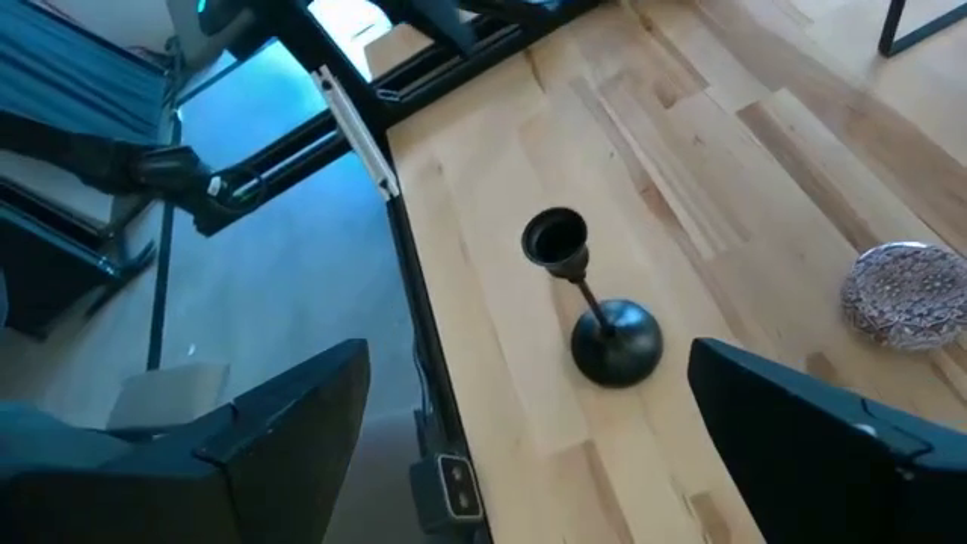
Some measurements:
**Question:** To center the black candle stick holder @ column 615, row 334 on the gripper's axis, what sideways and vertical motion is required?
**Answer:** Right by 7.8cm; down by 11.3cm.

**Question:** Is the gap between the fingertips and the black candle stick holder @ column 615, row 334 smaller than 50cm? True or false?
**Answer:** True.

